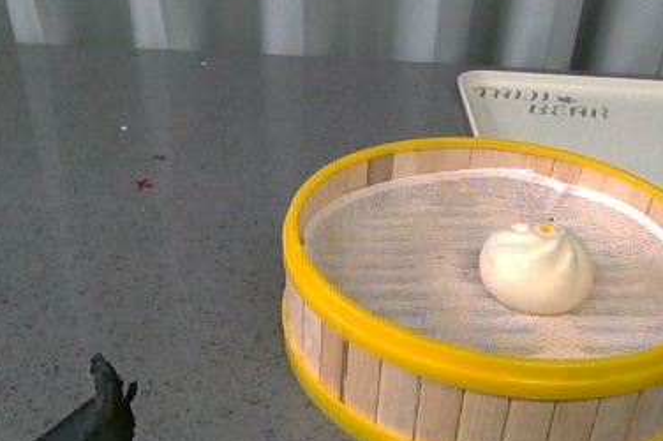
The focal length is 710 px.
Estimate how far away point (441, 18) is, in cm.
76.4
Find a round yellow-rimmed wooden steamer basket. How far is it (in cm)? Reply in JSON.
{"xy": [498, 433], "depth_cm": 27.9}
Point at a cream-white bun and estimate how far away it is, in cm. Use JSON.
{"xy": [536, 267], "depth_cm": 34.3}
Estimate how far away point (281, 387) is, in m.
0.340
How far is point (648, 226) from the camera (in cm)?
39.9
